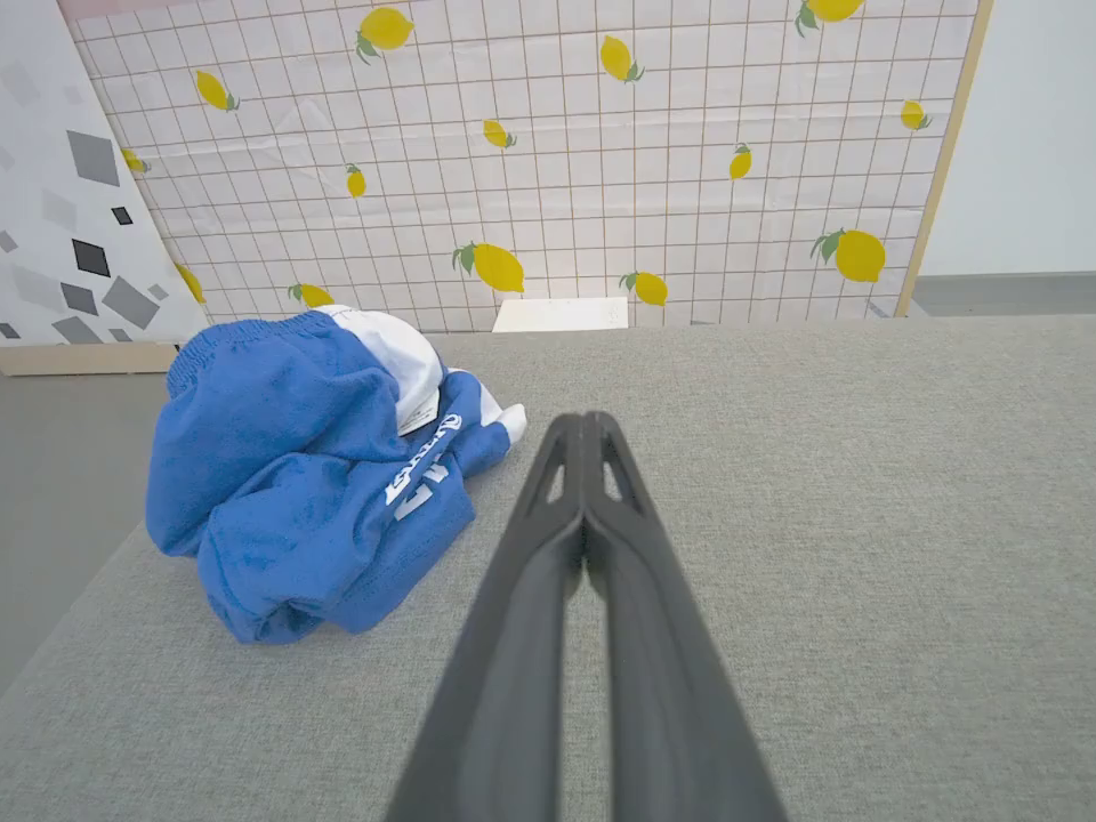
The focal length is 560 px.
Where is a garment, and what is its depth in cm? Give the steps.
Location: (312, 500)
Edges: (208, 599), (405, 324)
Size in pixels = sqrt((405 - 208)^2 + (599 - 324)^2) = 338 px
Actual size: about 15.5 cm
Depth = focal length * actual size / size in pixels = 560 * 15.5 / 338 = 25.7 cm
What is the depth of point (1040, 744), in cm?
18.1
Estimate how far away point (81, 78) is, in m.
0.782
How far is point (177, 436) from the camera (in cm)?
22.4
